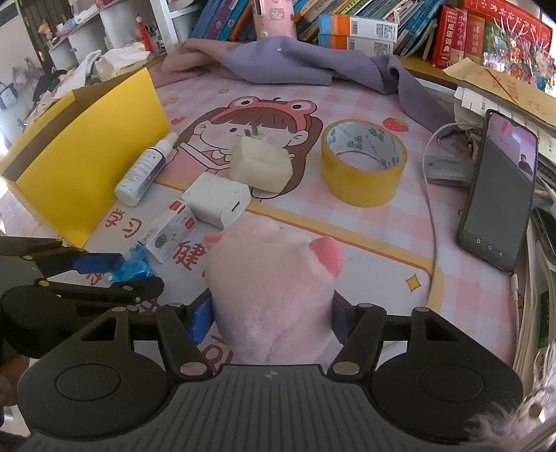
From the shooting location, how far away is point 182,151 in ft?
1.04

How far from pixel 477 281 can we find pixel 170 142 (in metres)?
0.37

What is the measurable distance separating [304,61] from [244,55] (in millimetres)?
106

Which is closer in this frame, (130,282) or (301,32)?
(130,282)

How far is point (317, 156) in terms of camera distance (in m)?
0.28

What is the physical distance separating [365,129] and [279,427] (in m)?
0.27

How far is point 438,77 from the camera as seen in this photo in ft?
1.05

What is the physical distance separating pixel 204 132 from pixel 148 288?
0.24 metres

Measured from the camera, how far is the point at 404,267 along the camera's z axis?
7.43 inches

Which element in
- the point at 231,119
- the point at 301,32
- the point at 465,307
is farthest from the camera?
the point at 301,32

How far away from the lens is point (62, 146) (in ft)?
0.63

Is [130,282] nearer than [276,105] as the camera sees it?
Yes

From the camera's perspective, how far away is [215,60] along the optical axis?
44.2cm

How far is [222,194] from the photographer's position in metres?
0.22

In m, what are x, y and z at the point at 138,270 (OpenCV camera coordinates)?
(-0.108, 0.032, 0.193)

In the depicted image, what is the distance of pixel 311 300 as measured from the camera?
0.346 ft

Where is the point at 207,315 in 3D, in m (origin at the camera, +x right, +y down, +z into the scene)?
(-0.028, 0.038, 0.111)

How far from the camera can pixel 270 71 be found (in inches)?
14.85

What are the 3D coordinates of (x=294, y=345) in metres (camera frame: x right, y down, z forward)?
(0.011, 0.050, 0.106)

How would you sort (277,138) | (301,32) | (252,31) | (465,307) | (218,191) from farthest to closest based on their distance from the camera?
(252,31) → (301,32) → (277,138) → (218,191) → (465,307)

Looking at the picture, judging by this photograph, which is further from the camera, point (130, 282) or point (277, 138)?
point (277, 138)

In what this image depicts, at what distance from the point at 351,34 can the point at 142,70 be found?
355 millimetres

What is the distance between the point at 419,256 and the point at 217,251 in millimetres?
165
